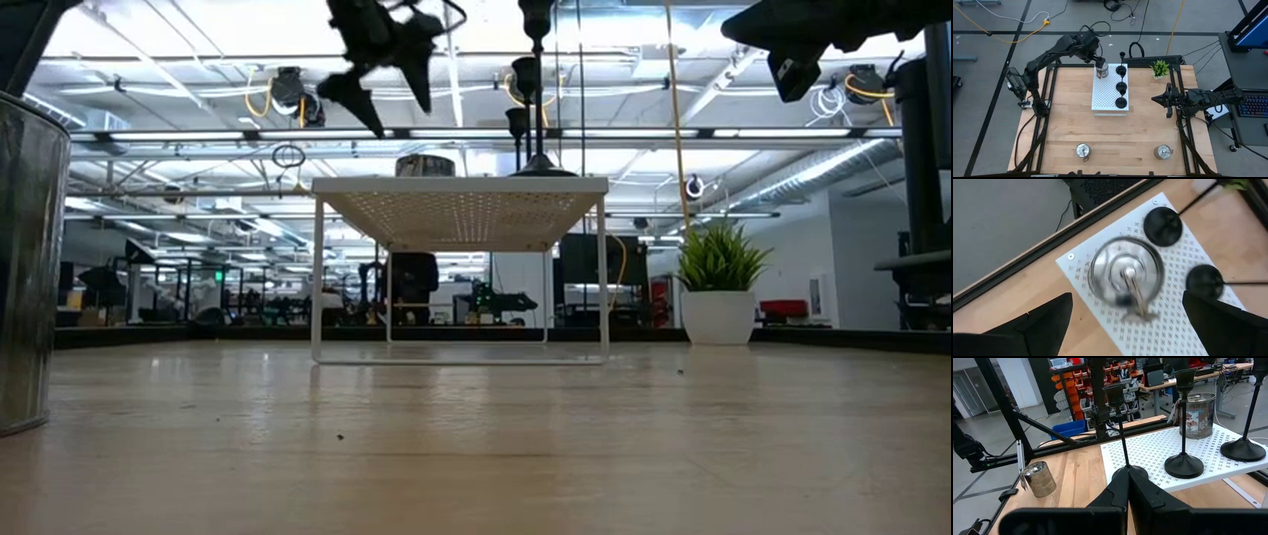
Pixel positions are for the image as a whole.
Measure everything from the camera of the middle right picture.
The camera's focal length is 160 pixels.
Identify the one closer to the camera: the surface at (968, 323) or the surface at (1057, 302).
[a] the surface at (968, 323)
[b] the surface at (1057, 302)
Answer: [b] the surface at (1057, 302)
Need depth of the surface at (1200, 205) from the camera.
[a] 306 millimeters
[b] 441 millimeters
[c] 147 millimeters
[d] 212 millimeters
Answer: [b] 441 millimeters
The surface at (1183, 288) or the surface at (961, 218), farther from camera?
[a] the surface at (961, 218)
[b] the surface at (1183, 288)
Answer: [a] the surface at (961, 218)
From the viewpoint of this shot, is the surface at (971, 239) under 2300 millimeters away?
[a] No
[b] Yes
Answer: [b] Yes
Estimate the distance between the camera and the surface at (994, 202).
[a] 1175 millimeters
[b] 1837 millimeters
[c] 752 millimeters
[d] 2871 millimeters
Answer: [a] 1175 millimeters
